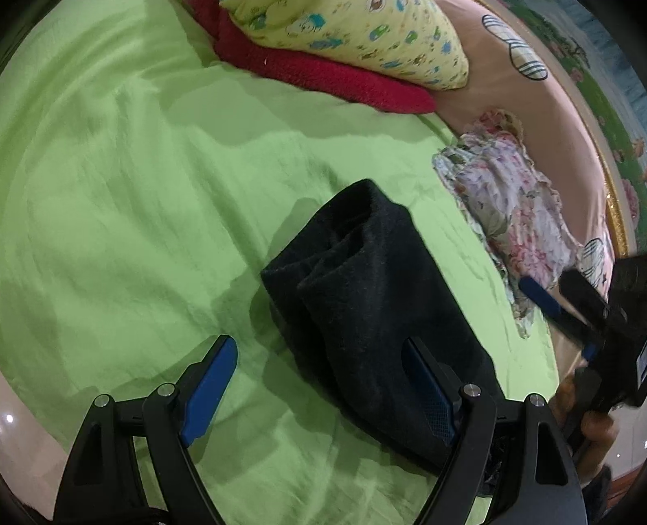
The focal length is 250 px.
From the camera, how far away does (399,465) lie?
0.137 meters

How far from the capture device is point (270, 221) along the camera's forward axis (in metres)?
0.149

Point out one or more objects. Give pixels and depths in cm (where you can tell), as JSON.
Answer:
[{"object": "lime-green bedsheet", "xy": [133, 193], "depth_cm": 9.8}, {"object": "floral ruffled cushion", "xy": [507, 210], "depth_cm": 39.1}, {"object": "yellow cartoon-print pillow", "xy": [352, 34]}]

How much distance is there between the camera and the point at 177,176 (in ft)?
0.384

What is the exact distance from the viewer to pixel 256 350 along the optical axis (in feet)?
0.383

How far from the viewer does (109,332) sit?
0.076 metres

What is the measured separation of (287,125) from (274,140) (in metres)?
0.030

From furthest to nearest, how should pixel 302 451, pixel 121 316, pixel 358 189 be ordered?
1. pixel 358 189
2. pixel 302 451
3. pixel 121 316

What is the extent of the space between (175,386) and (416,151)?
0.445m

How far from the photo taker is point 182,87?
0.433 ft

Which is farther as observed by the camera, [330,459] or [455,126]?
[455,126]

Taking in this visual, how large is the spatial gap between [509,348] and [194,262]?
0.550 metres

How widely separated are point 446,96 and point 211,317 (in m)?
0.634

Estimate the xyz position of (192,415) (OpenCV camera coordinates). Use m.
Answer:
(-0.042, 0.049, 0.061)

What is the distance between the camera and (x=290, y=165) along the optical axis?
0.575ft

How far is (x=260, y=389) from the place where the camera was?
0.110 m

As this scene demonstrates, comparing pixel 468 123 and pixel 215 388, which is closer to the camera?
pixel 215 388

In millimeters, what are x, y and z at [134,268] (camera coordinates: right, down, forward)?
(-86, 2, 91)
